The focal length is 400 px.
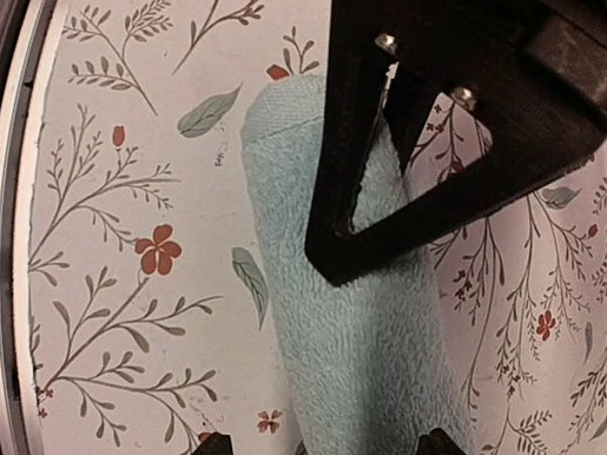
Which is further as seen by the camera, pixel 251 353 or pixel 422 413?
pixel 251 353

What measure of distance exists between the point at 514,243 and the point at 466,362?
6.1 cm

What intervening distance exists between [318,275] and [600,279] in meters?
0.18

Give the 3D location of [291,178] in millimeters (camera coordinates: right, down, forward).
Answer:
(-4, -15, 120)

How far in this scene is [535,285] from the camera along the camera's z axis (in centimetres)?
17.4

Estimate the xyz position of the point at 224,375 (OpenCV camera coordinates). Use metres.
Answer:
(-0.031, 0.057, 0.148)

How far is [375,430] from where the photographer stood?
0.328 feet

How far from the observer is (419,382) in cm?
10.2

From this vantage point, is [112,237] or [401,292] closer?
[401,292]

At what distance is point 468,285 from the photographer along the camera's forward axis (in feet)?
0.55

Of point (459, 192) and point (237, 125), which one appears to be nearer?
point (459, 192)

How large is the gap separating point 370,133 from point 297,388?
0.08 meters

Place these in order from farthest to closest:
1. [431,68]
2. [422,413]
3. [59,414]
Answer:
[59,414] > [422,413] > [431,68]

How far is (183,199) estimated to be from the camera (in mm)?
150

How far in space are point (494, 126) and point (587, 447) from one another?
0.23 metres

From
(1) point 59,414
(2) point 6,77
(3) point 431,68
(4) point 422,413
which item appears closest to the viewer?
(3) point 431,68

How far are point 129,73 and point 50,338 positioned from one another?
0.11m

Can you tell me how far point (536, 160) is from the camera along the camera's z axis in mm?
64

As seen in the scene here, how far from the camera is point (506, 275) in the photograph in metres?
0.17

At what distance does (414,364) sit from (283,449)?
8.1cm

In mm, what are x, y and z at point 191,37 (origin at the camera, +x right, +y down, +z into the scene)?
(-48, -81, 155)

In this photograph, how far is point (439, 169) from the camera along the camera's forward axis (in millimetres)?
168

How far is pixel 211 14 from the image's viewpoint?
15.7cm
